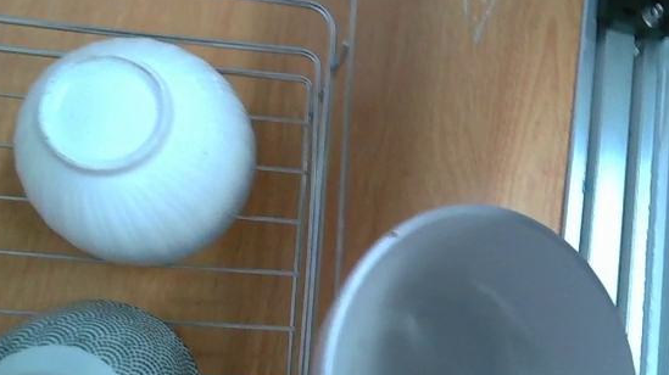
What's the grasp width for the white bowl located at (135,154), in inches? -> About 4.3 inches across.
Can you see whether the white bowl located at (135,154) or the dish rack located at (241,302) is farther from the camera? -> It's the dish rack.
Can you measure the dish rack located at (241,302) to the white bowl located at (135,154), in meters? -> Straight line: 0.111 meters.
